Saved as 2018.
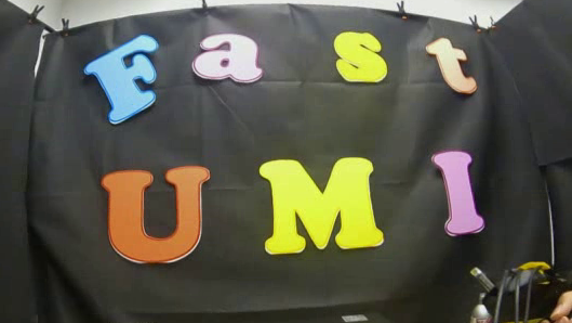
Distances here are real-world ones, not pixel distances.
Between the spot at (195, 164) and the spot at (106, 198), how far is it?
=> about 274 millimeters
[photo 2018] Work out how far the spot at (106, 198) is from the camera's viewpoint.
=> about 860 millimeters
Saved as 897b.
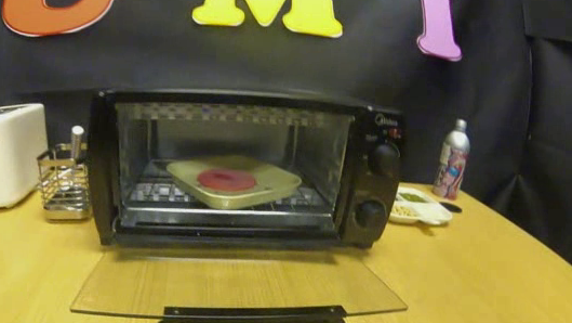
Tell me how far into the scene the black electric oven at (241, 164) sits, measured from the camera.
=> about 473 millimeters
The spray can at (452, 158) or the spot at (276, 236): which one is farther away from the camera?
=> the spray can at (452, 158)
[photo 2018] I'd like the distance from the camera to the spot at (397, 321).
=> about 814 millimeters
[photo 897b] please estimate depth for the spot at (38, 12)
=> about 529 millimeters
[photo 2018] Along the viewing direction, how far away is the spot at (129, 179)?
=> about 884 millimeters
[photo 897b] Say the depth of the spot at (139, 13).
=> about 604 millimeters
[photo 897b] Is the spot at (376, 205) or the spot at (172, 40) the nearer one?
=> the spot at (376, 205)
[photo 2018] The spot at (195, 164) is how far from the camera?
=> about 943 millimeters
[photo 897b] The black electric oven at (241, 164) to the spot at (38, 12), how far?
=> about 581 millimeters
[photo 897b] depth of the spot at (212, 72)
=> about 667 millimeters
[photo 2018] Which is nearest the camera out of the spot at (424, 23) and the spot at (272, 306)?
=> the spot at (272, 306)
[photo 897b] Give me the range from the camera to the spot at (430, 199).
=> about 598 millimeters
